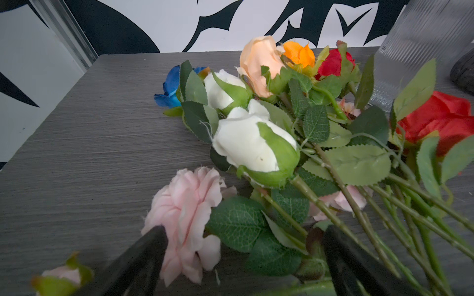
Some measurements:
Input: When shrinking the frame from the left edge only, which survives the crop longest, the peach rose at [262, 52] or the serrated leaf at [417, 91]?
Output: The serrated leaf.
Input: Going by the picture, should the serrated leaf be shifted right or left to make it less off-centre?
Output: Left.
Input: Rebuilding this photo as paper cutout layers, should the red bloom at [428, 117] be placed behind the frilly pink bloom at [183, 201]?
Output: Yes.
Input: Would an on-camera flash light the red bloom at [428, 117] more strongly than the frilly pink bloom at [183, 201]?
Output: No.
Input: Starting your eye at the frilly pink bloom at [183, 201] in the image and moving it to the red bloom at [428, 117], does your gaze move left or right?
Output: Right.
Input: Which side of the frame, right or left, holds the red bloom at [428, 117]?
Output: Right.
